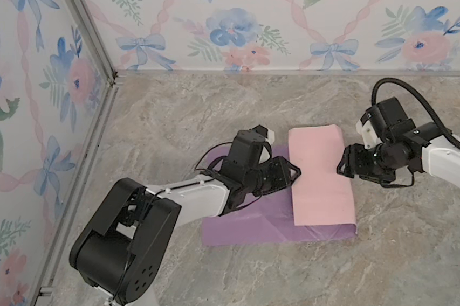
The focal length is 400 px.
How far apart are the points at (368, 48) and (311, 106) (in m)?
0.256
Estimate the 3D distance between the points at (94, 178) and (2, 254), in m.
0.266
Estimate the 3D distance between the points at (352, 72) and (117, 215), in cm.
92.9
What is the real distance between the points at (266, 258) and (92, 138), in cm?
61.4
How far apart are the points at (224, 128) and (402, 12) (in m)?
0.595
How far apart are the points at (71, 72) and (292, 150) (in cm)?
62.8
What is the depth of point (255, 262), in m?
0.876
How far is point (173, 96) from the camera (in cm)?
119.2
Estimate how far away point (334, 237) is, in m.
0.914
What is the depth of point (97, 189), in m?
0.995
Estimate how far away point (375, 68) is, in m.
1.285
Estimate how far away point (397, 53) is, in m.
1.240
